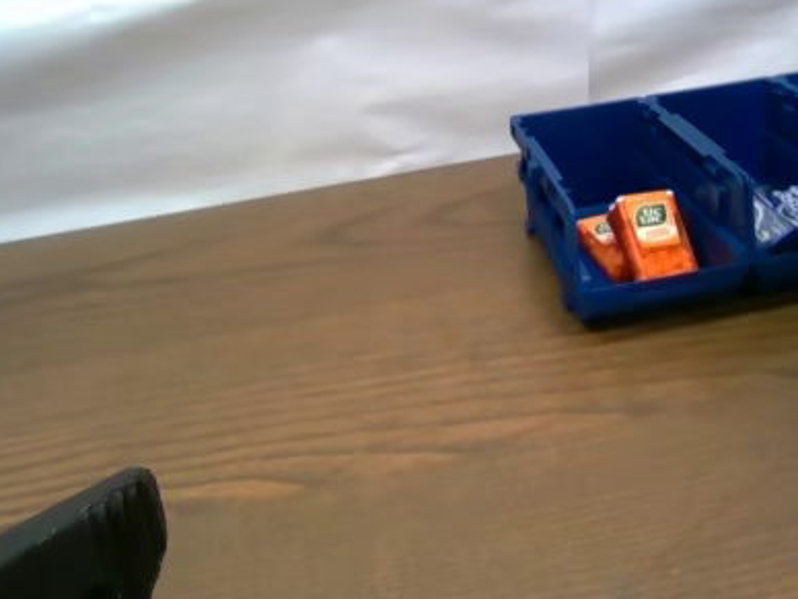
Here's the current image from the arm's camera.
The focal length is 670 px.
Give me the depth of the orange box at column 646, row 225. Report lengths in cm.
39.4
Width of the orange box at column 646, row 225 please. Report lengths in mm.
38
